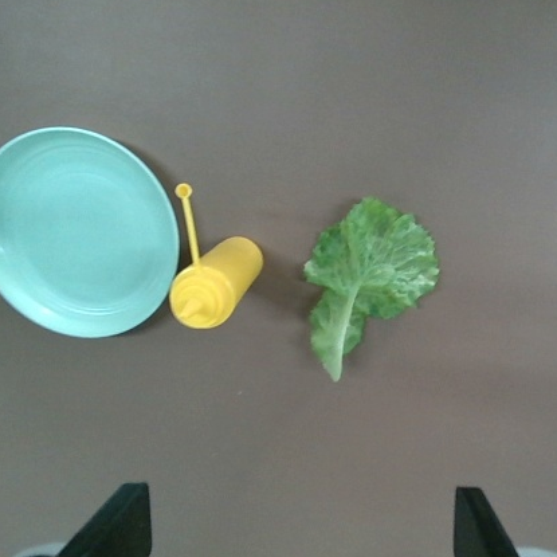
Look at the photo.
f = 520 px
**Which is nearer to the fingertips of the gripper, the yellow squeeze bottle near 211,286 or the mint green plate near 74,226?**
The yellow squeeze bottle

**What is the current distance between the fingertips and the leaf near 375,263?**
34.6 centimeters

